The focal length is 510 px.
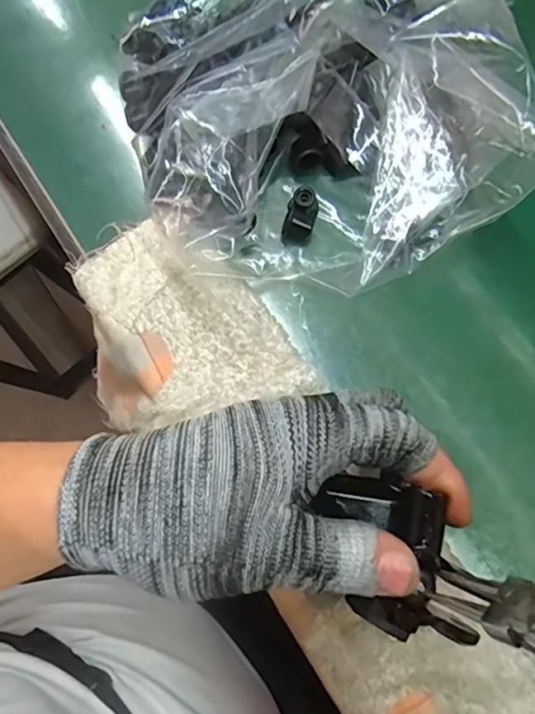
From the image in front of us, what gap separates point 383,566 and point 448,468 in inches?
1.81

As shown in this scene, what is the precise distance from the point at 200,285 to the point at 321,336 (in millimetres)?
79

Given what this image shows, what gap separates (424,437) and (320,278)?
0.140 metres

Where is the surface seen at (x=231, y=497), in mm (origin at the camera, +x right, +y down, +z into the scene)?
(-12, 47, 173)

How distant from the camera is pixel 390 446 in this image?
195 millimetres

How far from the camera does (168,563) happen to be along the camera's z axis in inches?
6.82

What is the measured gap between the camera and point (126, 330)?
303 mm

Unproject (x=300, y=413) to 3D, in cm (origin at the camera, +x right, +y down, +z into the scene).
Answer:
(1.2, 2.1, 19.0)

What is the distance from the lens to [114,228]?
12.35 inches

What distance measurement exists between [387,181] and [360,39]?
7.2 centimetres

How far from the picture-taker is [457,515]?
0.203m

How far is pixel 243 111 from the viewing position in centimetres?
27.0

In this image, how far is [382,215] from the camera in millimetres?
290

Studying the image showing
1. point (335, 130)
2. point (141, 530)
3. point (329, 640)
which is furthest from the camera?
point (335, 130)

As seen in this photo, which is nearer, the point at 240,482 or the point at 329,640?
the point at 240,482

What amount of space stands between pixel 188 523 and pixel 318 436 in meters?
0.054

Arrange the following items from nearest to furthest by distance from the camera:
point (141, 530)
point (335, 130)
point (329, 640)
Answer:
point (141, 530) < point (329, 640) < point (335, 130)

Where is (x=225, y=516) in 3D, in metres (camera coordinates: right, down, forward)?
(-0.014, 0.053, 0.172)

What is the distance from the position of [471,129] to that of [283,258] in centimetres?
12.4

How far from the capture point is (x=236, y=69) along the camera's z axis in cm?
25.8

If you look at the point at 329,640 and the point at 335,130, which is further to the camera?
the point at 335,130

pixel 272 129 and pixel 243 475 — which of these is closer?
pixel 243 475

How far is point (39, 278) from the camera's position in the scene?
3.457ft
